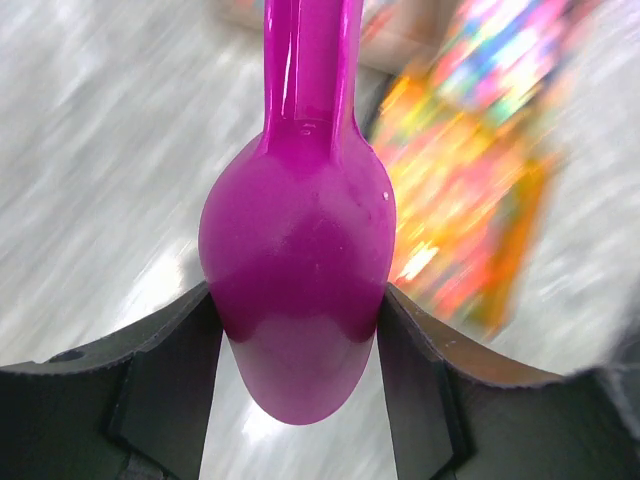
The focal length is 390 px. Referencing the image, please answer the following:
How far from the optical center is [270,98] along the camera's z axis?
0.312 feet

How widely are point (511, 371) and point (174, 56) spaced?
12.85 inches

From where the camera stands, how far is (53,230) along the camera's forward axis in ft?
0.923

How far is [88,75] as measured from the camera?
28.9 cm

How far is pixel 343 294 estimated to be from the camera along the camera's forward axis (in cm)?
10.6

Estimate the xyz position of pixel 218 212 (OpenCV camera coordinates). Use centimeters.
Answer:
(-2.6, -0.8, 10.3)

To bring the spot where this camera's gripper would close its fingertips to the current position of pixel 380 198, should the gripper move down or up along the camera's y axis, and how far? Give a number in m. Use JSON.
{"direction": "up", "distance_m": 0.029}

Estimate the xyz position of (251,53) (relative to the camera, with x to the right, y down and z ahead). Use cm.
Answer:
(-5.5, -15.6, 32.0)

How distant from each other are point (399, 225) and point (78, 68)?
0.915 ft

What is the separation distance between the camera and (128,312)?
0.962 feet

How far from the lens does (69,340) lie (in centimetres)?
28.3

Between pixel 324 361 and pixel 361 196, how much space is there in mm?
55

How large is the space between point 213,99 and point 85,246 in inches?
5.86

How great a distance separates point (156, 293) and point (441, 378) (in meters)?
0.272

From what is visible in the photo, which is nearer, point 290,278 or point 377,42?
point 290,278

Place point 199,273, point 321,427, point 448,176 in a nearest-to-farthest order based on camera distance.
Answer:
point 199,273
point 321,427
point 448,176

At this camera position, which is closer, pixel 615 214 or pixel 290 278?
pixel 290 278

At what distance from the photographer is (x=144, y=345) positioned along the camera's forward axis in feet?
0.272

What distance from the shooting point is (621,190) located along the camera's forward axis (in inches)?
16.56

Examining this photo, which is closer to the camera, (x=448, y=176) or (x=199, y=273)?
(x=199, y=273)

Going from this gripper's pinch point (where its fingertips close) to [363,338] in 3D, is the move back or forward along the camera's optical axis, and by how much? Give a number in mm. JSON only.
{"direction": "back", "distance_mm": 22}

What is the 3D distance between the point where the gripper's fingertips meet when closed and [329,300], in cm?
4.4

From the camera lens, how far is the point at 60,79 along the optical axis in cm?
28.4

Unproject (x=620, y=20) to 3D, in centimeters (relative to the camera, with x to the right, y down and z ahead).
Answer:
(32.9, -24.2, 42.4)

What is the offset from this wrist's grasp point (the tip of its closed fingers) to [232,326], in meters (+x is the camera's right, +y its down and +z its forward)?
(-0.021, 0.008, -0.028)

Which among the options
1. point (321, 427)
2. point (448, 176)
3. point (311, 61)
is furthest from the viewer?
point (448, 176)

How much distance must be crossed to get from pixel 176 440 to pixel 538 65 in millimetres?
429
